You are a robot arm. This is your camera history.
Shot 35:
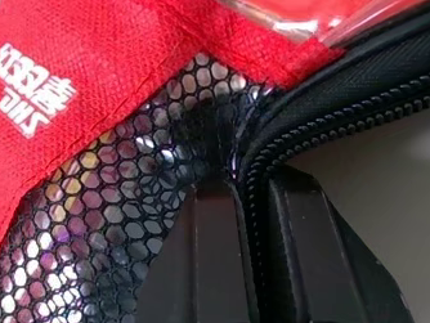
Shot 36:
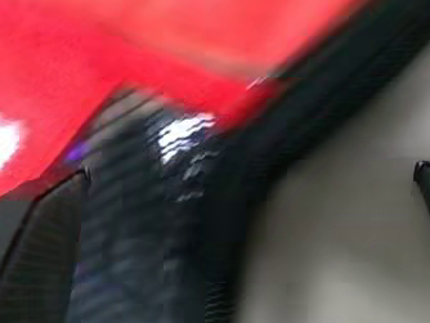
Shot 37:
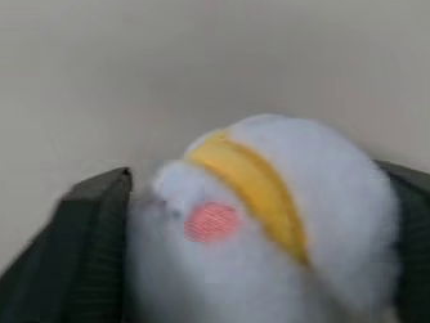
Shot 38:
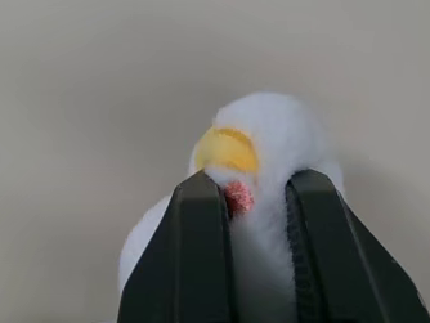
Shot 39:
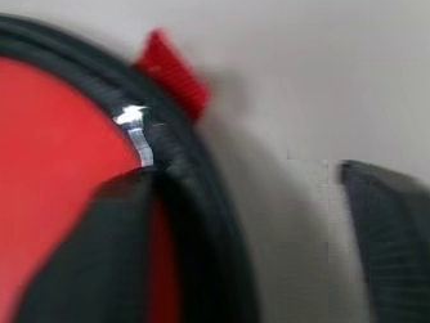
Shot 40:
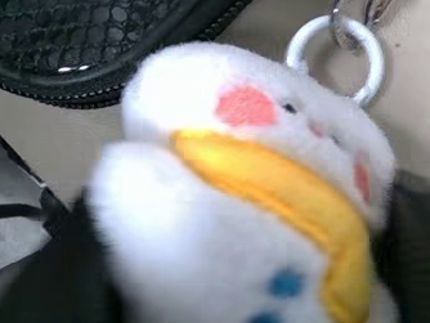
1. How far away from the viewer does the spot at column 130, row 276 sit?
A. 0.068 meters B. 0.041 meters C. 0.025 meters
A
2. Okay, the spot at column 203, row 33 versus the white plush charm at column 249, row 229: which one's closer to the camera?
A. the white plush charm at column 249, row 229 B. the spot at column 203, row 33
A
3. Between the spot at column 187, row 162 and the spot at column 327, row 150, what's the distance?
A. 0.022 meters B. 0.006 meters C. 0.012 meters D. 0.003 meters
A
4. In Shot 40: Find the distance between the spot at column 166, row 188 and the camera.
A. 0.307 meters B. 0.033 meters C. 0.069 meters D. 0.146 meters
C
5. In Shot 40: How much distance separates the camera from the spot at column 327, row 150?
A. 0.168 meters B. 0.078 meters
B
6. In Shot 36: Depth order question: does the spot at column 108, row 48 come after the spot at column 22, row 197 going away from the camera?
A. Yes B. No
A
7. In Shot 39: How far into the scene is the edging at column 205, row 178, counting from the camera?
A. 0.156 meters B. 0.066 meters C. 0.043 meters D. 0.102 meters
D
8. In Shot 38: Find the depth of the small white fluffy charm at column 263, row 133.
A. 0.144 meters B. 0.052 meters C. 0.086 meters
C
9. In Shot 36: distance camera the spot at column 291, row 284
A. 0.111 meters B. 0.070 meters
A
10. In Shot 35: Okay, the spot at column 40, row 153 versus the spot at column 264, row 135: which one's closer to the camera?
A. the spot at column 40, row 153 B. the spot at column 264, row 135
B
